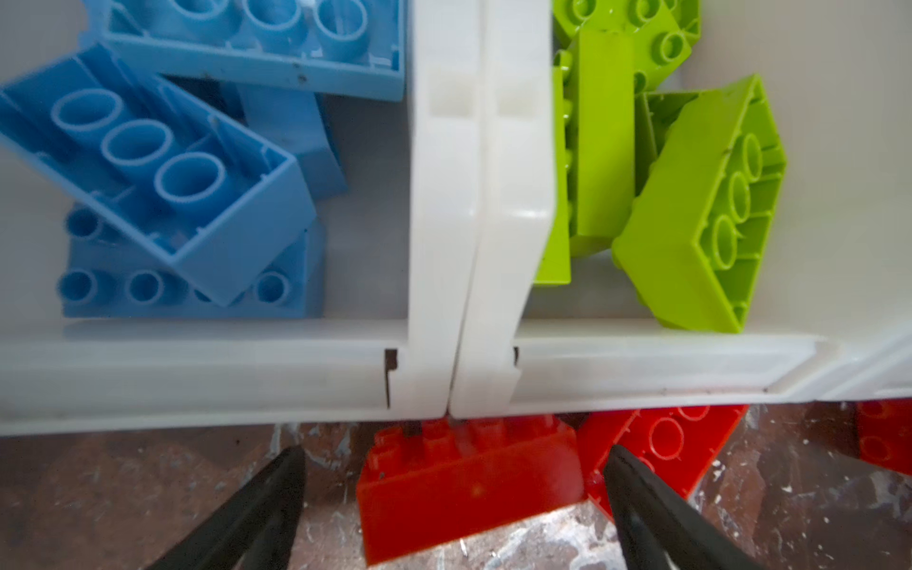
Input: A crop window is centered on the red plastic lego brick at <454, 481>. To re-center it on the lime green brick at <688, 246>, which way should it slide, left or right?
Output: Right.
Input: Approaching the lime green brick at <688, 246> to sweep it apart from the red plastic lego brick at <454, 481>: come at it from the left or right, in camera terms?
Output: Left.
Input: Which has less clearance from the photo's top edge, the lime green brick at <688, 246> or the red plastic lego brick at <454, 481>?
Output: The lime green brick.
